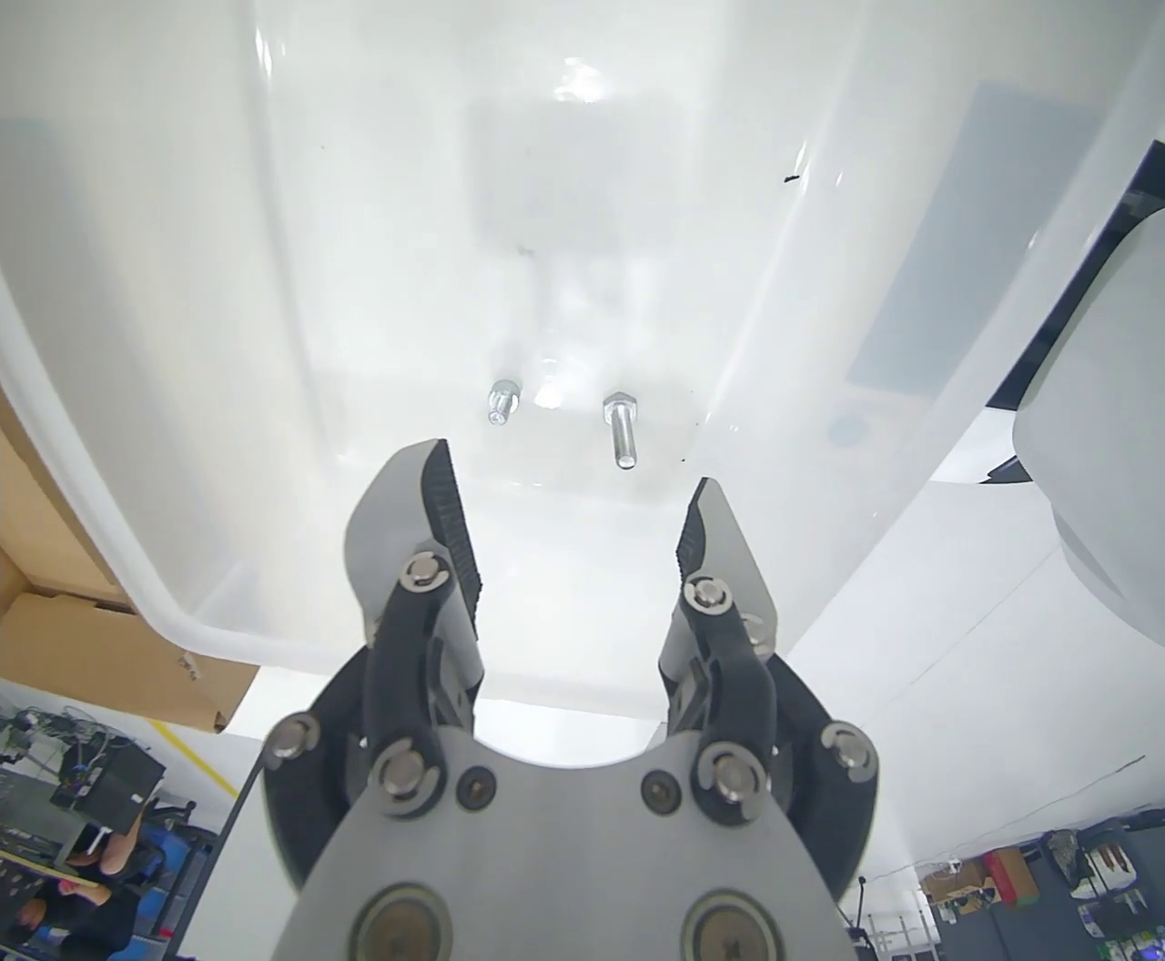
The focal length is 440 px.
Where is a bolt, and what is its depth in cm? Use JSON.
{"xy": [621, 409], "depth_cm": 17.9}
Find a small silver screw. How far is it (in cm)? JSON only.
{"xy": [503, 395], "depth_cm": 17.6}
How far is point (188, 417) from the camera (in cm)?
13.6
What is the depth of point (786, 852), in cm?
5.2
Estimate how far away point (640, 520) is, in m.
0.223
